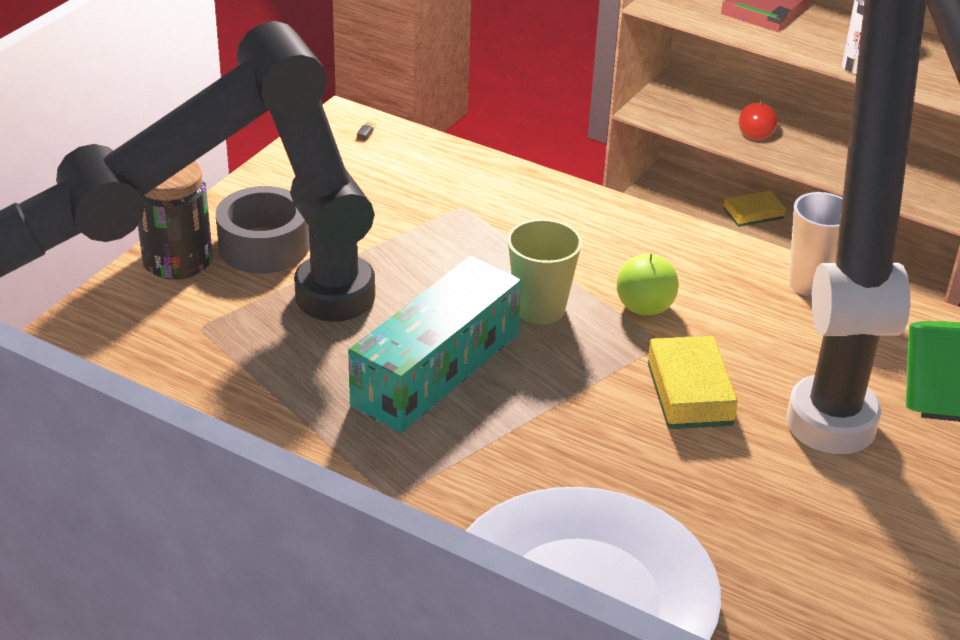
Does the jar seen at (177, 226) appear closer to the camera than the spot at pixel (862, 131) in this picture?
no

Does the cup seen at (540, 276) appear closer to the camera than the plug seen at (365, 130) in this picture?
yes

Does the spot at pixel (400, 411) appear closer to the camera than the spot at pixel (429, 259) in this picture?
yes

If I'm looking through this camera, how far away is the sponge seen at (692, 382)?
5.0 ft

From this vantage point, how far off is the spot at pixel (635, 505)?
4.6 ft

Please tell me the depth of the spot at pixel (351, 392) as seen from the camera.
5.0 ft

please estimate depth for the spot at pixel (106, 156)
4.8 ft

